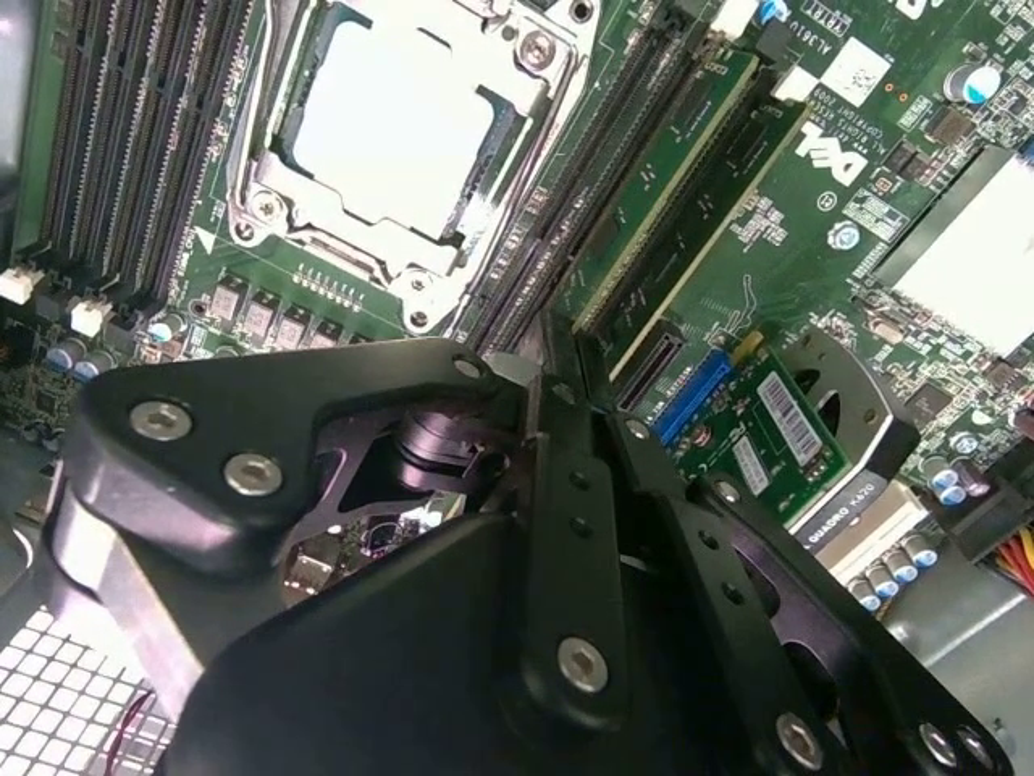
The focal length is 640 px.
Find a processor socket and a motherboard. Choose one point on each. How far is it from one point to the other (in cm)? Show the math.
Processor socket: at (417, 113), depth ≈ 16.1 cm
Motherboard: at (731, 185), depth ≈ 15.1 cm
Offset in the image plane ≈ 7.9 cm
Depth offset = 16.1 - 15.1 = 1.0 cm
Straight-line distance = √(offset in the image plane² + depth offset²) = √(7.9² + 1.0²) = 8.0 cm
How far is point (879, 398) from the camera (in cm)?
13.6
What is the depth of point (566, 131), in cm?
16.6
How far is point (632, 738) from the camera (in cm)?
6.6
